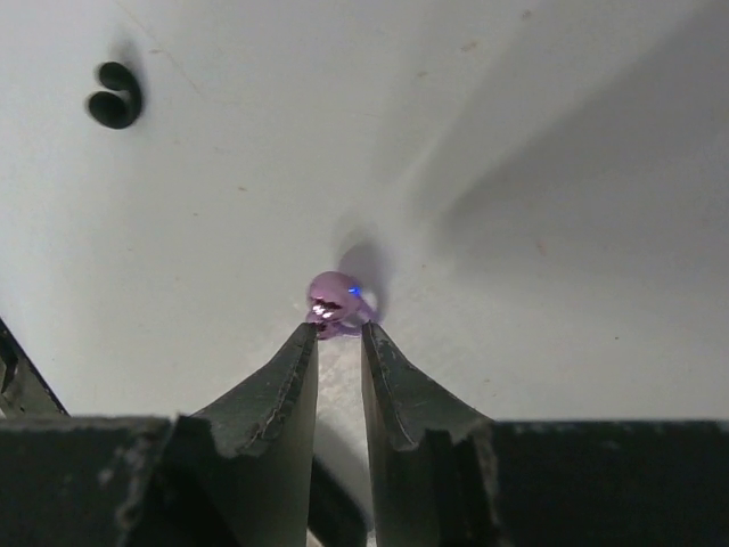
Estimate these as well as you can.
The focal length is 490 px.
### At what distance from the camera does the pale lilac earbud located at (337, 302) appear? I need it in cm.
16.6

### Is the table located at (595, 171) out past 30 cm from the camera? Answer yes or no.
no

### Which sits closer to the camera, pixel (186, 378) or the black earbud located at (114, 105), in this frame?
black earbud located at (114, 105)

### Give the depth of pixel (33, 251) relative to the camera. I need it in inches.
12.1

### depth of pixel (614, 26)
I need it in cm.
11.2

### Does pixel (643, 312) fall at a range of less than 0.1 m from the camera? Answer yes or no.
no

